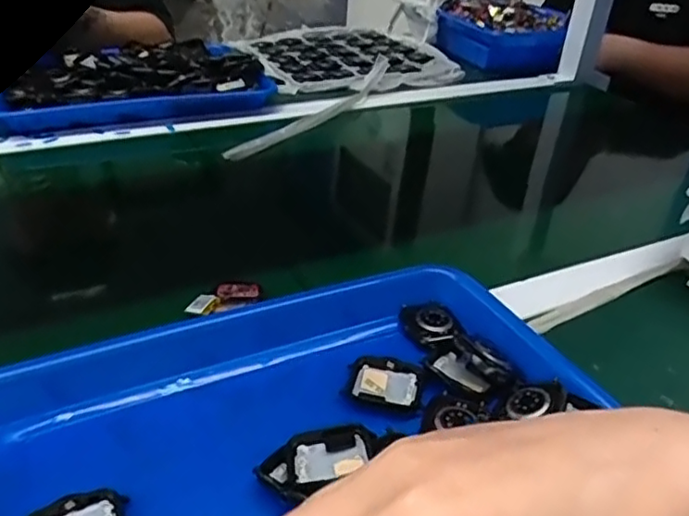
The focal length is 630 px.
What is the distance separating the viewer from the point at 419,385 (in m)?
0.372

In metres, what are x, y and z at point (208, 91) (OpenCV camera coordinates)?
(-0.159, -0.196, 0.733)

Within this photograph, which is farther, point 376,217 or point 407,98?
point 376,217

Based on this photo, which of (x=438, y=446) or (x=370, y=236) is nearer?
(x=438, y=446)

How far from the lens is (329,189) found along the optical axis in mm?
2086

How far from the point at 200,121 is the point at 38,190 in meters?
0.501

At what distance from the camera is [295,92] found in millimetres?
846

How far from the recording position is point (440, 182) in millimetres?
1694

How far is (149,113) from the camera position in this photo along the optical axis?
0.732m

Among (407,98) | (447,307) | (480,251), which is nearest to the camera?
(447,307)

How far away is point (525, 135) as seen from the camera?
1.168 metres

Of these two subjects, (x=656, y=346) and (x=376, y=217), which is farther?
(x=376, y=217)

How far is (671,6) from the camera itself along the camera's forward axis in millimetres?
1033

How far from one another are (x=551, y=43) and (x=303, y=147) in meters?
1.178

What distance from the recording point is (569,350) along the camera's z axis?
54.9 centimetres

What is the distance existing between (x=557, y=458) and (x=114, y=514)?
208 mm

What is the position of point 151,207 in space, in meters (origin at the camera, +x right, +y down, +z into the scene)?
(-0.638, -0.167, 2.070)

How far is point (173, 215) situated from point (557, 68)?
1469 mm

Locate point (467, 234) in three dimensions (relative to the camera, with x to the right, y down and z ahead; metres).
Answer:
(0.357, -0.069, 1.820)

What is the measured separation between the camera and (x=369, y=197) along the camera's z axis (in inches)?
80.54

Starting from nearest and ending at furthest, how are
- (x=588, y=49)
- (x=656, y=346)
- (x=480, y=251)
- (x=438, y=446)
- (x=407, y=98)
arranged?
(x=438, y=446) → (x=656, y=346) → (x=407, y=98) → (x=588, y=49) → (x=480, y=251)

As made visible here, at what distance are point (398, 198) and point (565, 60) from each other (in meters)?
0.956

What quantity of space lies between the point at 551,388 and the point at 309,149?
1746 mm
